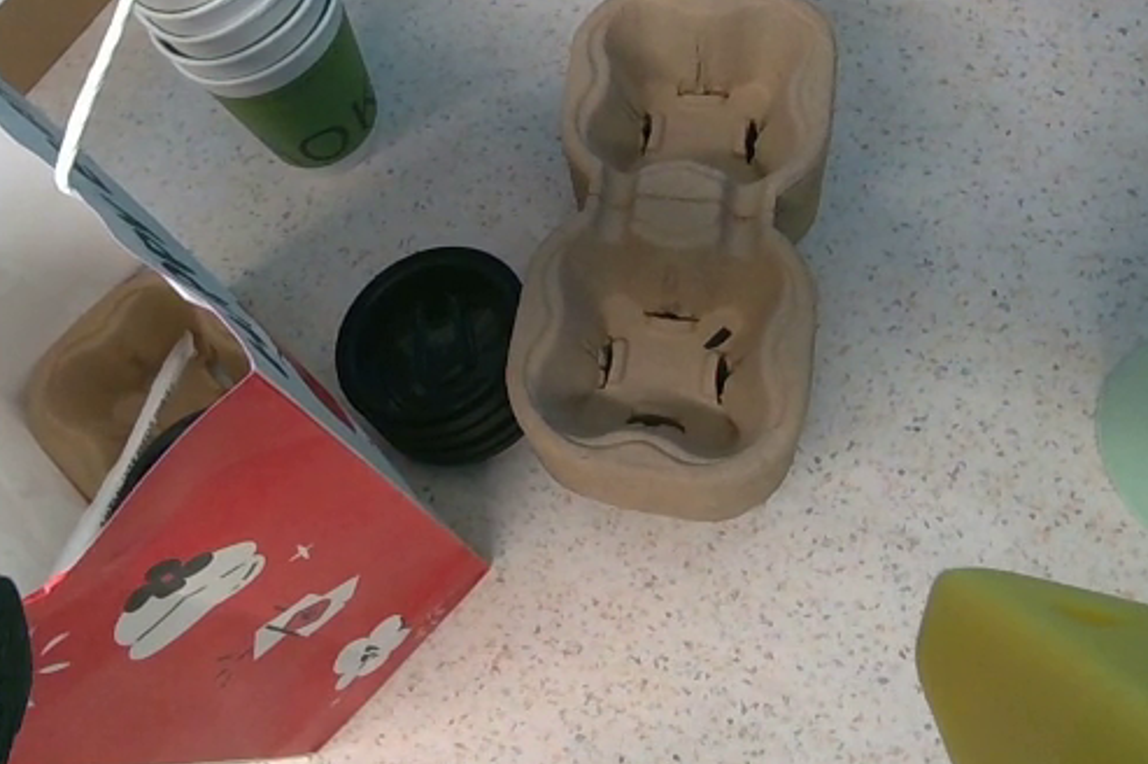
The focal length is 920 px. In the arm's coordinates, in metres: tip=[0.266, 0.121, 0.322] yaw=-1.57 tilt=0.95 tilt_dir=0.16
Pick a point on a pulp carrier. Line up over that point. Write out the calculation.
Pulp carrier: at (124, 371)
Spot straight below the gripper: (638, 705)
Gap right in the picture ≈ -0.233 m
Gap up in the picture ≈ 0.152 m
Picture right, in the arm's axes = (cos(yaw), sin(yaw)) = (cos(-1.57), sin(-1.57)) = (0.001, -1.000)
Picture up, in the arm's axes = (-sin(yaw), cos(yaw)) = (1.000, 0.001)
Move = gap right × picture right + gap up × picture up = -0.233 × (0.001, -1.000) + 0.152 × (1.000, 0.001) = (0.152, 0.233) m
Goal = tip + move = (0.266, 0.121) + (0.152, 0.233) = (0.418, 0.354) m
Distance to move = √(0.152² + 0.233²) = 0.278 m
Already lined up (within 0.02 m)? 0.278 ≥ 0.02, so no
